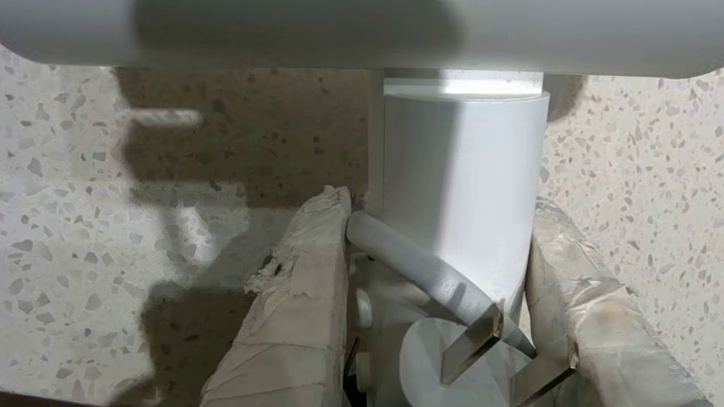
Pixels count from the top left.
Depth reading at the spot at 20,254?
1: 22 centimetres
2: 7 centimetres
3: 10 centimetres
4: 15 centimetres

4

What's the depth to the spot at 181,121?
1: 8 centimetres
2: 16 centimetres
3: 30 centimetres

2

Tell me the distance from the viewpoint to the spot at 83,382.
1: 15 centimetres
2: 25 centimetres

1

Work out how far the spot at 24,340 is from the camera's viewpoint.
1: 4 centimetres
2: 15 centimetres
3: 7 centimetres

2

What is the distance between the spot at 20,254 and the spot at 215,303, measured point to point?
1: 11 centimetres
2: 5 centimetres
3: 1 centimetre
4: 3 centimetres

2

